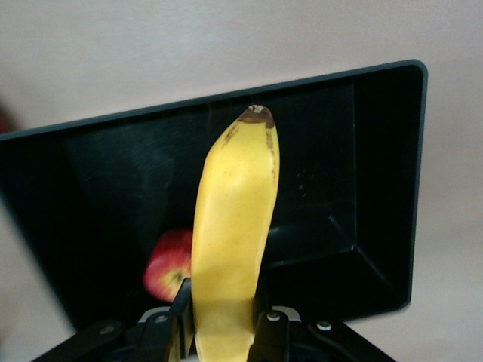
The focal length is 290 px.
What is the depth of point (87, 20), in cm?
25.7
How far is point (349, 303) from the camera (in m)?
0.309
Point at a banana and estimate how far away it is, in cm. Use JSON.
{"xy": [235, 250], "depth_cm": 12.7}
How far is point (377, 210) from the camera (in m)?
0.317
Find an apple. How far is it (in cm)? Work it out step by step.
Position in the image: (170, 265)
Edges: (157, 299), (185, 229)
Size in pixels = √((185 - 157)² + (299 - 229)²) = 75 px
Actual size ≈ 7.8 cm
Distance from the camera = focal length · actual size / size in pixels = 290 · 7.8 / 75 = 30.2 cm
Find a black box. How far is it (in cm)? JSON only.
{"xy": [377, 189], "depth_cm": 30.8}
